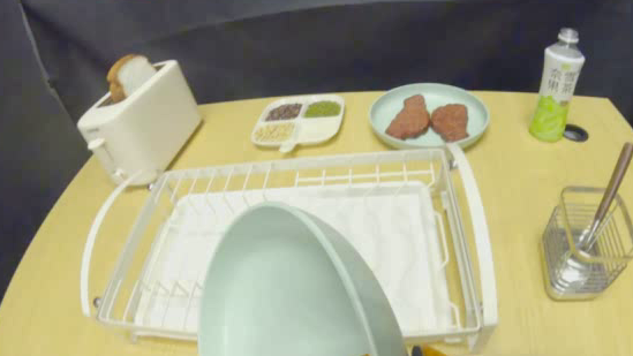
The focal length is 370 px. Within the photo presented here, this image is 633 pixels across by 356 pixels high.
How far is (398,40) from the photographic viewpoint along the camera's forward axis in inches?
28.53

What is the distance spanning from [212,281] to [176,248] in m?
0.276

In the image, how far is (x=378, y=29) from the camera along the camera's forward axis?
715mm

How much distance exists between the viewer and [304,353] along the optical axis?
7.50 inches

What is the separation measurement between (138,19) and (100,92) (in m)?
0.272

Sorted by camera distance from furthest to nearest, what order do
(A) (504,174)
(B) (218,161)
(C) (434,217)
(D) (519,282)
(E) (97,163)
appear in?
1. (E) (97,163)
2. (B) (218,161)
3. (A) (504,174)
4. (C) (434,217)
5. (D) (519,282)

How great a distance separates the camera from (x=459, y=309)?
0.331 meters

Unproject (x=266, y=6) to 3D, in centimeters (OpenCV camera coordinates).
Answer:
(-12.6, -41.8, 71.2)

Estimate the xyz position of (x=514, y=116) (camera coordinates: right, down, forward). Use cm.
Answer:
(34.8, -13.4, 59.3)

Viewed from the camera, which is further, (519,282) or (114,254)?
(114,254)

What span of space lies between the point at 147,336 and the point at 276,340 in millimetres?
269

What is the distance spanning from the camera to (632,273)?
30.6 cm

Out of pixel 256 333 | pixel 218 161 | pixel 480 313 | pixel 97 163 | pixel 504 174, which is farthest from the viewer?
pixel 97 163

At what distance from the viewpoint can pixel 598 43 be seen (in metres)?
0.601

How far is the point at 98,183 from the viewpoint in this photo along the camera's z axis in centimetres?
67.7

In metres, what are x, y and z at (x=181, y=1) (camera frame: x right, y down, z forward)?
(-0.329, -0.452, 0.706)

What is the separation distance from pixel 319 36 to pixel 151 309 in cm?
66.0

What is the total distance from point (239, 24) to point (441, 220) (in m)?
0.642

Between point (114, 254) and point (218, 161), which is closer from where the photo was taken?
point (114, 254)

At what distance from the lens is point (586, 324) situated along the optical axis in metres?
0.282

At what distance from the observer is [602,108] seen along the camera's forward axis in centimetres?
58.0

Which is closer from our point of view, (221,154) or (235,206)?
(235,206)

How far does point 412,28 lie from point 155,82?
1.679 ft
